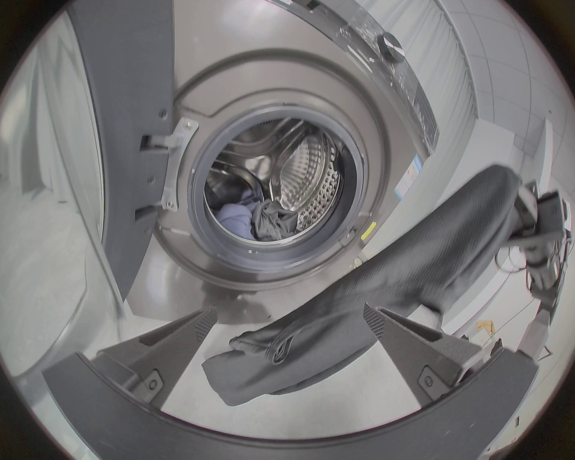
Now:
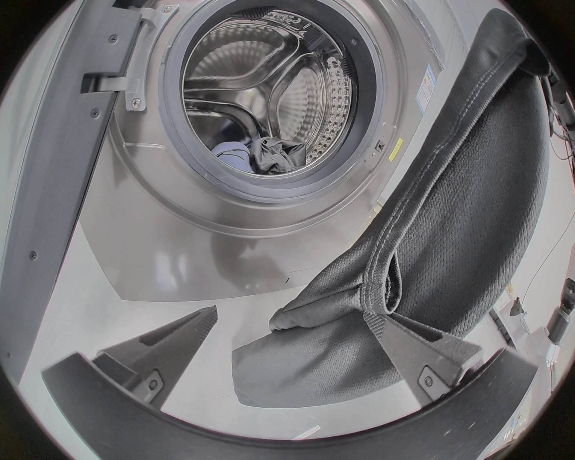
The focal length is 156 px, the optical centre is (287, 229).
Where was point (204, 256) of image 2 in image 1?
[206, 297]
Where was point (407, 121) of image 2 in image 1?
[385, 207]
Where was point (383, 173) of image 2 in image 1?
[356, 247]
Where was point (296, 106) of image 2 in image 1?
[297, 168]
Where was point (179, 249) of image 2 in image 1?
[189, 291]
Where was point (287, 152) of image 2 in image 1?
[282, 218]
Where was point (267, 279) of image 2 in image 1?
[251, 315]
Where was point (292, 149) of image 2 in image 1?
[286, 216]
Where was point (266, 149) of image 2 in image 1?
[265, 215]
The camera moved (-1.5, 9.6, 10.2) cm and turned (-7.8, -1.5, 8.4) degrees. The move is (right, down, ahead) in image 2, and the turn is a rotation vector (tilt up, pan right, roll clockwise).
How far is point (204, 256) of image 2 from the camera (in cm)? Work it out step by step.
In image 1: (206, 297)
Lens distortion: too large to triangulate
Estimated depth ≈ 26.4 cm
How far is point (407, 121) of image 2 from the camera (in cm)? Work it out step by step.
In image 1: (385, 207)
Lens distortion: too large to triangulate
Estimated depth ≈ 24.8 cm
